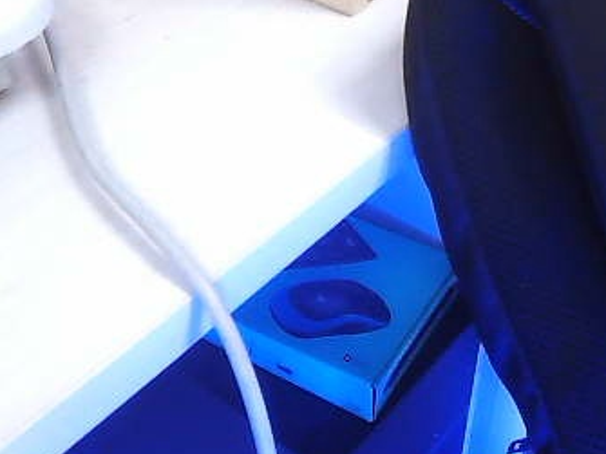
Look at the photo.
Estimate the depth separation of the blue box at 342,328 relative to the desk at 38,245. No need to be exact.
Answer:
325 mm
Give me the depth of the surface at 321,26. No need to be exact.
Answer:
459 mm
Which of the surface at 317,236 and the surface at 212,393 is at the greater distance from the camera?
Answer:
The surface at 212,393
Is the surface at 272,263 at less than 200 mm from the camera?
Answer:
No
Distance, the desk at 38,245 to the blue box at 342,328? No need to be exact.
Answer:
360 mm
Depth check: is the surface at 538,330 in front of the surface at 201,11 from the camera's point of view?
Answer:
Yes
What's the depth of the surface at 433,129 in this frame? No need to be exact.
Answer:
361 mm
